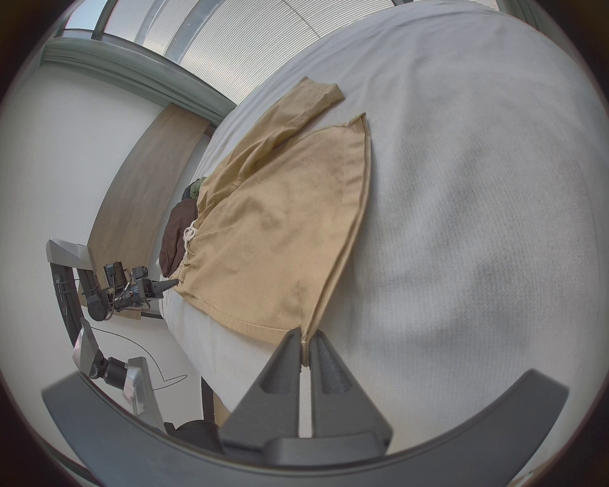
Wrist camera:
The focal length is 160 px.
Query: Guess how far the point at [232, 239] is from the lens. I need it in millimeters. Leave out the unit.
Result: 217
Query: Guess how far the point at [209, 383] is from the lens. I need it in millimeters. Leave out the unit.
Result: 216
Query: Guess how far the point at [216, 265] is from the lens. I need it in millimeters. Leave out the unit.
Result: 229
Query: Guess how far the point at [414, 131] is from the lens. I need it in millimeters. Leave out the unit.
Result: 112
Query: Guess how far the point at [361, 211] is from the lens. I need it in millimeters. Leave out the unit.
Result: 119
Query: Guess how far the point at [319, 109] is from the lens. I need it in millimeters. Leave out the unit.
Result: 198
